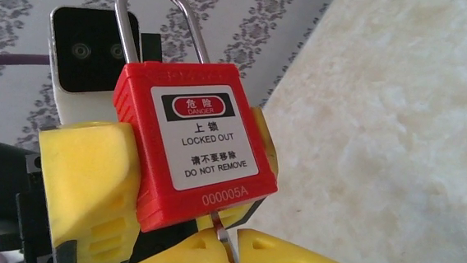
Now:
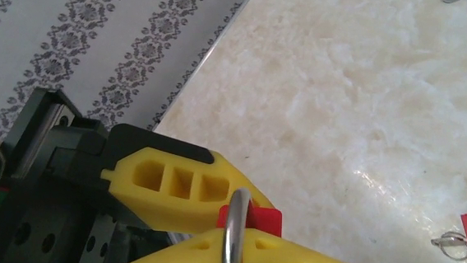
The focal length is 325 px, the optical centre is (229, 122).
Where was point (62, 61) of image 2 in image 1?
hidden
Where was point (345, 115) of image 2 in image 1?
[400, 165]
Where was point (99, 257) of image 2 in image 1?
moved
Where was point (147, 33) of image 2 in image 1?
hidden
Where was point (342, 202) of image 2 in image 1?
out of view
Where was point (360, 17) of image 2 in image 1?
[413, 57]
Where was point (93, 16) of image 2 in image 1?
hidden
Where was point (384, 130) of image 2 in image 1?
[444, 183]
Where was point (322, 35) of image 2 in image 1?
[373, 78]
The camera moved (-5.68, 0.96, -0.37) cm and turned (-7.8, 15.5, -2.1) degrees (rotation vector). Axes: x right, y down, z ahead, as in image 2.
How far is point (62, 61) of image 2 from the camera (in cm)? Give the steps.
In image 1: hidden, so can't triangulate
Depth by eye ≈ 58.5 cm
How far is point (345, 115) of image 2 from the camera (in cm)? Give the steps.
In image 1: (400, 165)
Lens distortion: small
Without the rotation = (400, 165) rotated by (7.8, -15.5, 2.1) degrees = (298, 122)
Parallax in x = 298 - 345 = -47 px
Pixels from centre = 298 - 229 = 69 px
Depth = (focal length × move right - pixels from centre × move ahead) / parallax = (325 × (-5.68) - 69 × (-0.37)) / (-47) = (-1846 - (-25.53)) / (-47) = -1820.47 / (-47) = 38.7 cm
